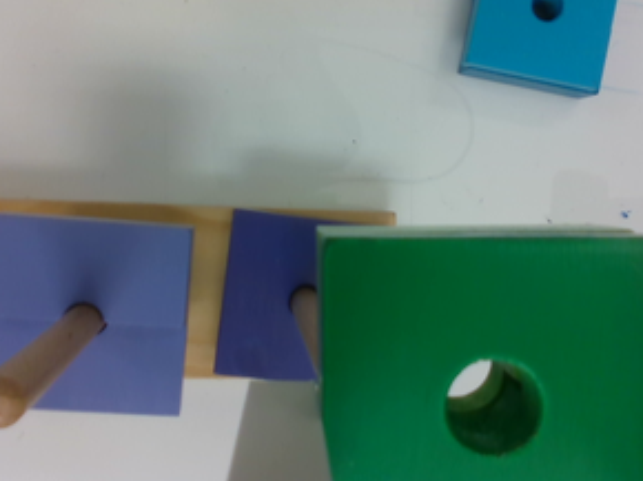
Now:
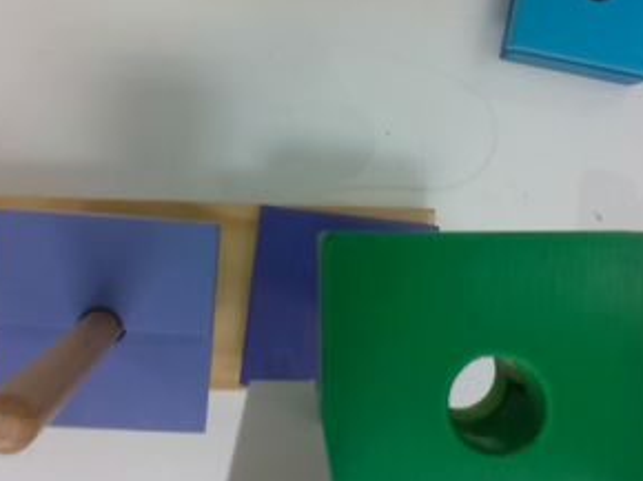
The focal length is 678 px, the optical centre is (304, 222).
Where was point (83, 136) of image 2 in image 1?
[71, 143]
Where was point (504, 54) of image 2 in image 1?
[461, 69]
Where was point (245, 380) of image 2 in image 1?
[218, 369]
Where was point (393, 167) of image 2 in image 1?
[359, 173]
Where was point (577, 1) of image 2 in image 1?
[528, 21]
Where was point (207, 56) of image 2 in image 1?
[186, 69]
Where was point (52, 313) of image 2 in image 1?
[40, 308]
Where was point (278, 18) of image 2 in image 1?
[253, 35]
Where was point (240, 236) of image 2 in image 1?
[216, 236]
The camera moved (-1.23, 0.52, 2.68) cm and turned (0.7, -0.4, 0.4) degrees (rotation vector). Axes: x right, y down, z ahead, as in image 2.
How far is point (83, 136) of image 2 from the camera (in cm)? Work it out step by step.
Match in image 1: (71, 143)
Lens distortion: small
With the camera's turn undone = (71, 143) rotated by (-0.7, 0.4, -0.4) degrees = (76, 153)
Parallax in y = 153 - 136 = 17 px
Pixels from centre = 153 - 222 = -69 px
Depth = (focal length · move down - pixels from centre · move ahead) / parallax = (678 · 0.52 - (-69) · 2.68) / 17 = (352.56 - (-184.92)) / 17 = 537.48 / 17 = 31.6 cm
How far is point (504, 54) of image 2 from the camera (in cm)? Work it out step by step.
Match in image 1: (461, 69)
Lens distortion: small
With the camera's turn undone = (461, 69) rotated by (-0.7, 0.4, -0.4) degrees = (465, 76)
Parallax in x = 465 - 504 = -39 px
Pixels from centre = 465 - 304 = 161 px
Depth = (focal length · move right - pixels from centre · move ahead) / parallax = (678 · (-1.23) - 161 · 2.68) / (-39) = (-833.94 - 431.48) / (-39) = -1265.42 / (-39) = 32.4 cm
